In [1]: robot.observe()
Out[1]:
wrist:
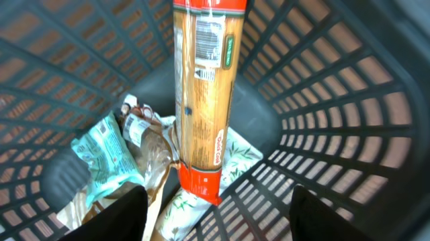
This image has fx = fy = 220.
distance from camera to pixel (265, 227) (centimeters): 21.6
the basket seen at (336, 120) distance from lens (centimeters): 23.3
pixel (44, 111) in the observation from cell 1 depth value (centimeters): 24.2
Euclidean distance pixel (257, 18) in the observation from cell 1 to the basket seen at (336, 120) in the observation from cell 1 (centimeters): 13.9
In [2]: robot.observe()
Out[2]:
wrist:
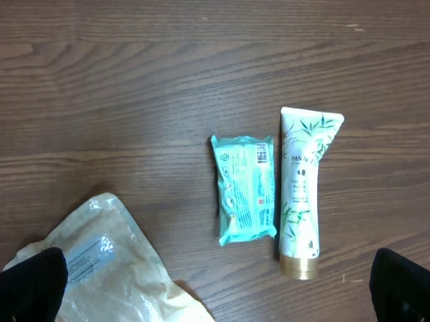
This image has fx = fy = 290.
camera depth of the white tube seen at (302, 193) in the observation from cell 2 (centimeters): 34.6
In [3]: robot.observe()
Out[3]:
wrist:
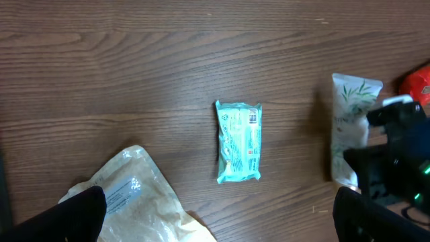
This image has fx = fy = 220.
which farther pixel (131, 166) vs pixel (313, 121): pixel (313, 121)
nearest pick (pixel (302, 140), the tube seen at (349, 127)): tube seen at (349, 127)
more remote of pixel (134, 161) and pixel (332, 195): pixel (332, 195)
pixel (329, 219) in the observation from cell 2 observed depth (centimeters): 40.3
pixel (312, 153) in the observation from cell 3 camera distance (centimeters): 40.6
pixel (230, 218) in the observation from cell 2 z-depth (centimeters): 33.9
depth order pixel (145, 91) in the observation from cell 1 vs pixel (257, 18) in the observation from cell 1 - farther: pixel (145, 91) in the observation from cell 1
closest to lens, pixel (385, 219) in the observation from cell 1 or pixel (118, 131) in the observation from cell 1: pixel (385, 219) in the observation from cell 1
